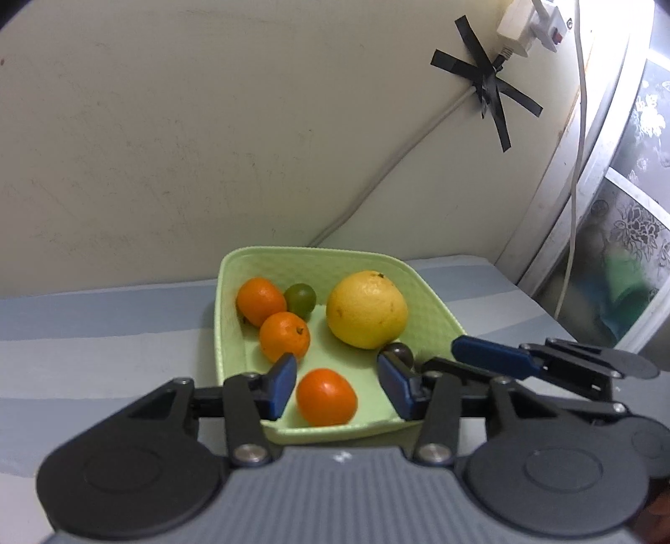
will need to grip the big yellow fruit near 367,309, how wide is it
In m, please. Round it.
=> The big yellow fruit near 367,309: about 0.06 metres.
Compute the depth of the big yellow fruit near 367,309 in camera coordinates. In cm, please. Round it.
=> It's about 23 centimetres away.
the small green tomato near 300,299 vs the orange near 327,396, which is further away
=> The small green tomato is the more distant one.
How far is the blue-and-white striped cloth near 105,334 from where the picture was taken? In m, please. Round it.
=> Close to 0.20 metres.
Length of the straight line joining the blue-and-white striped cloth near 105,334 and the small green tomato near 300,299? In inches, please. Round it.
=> It comes to 7 inches.
